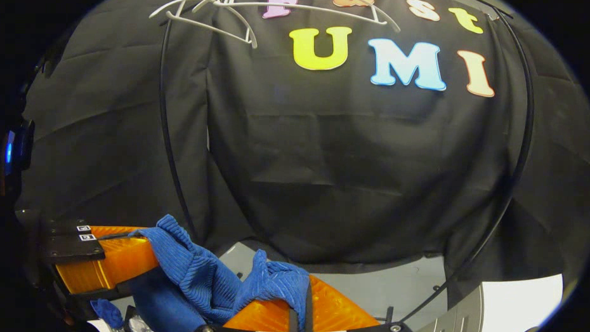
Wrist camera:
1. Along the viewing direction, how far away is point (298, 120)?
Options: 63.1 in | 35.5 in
35.5 in
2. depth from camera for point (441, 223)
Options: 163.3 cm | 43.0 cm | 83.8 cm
83.8 cm
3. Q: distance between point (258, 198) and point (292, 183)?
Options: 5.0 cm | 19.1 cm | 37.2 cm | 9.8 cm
19.1 cm
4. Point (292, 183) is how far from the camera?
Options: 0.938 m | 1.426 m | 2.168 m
0.938 m
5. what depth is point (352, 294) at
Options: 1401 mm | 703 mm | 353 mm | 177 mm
703 mm
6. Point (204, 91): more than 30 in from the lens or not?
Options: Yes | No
Yes
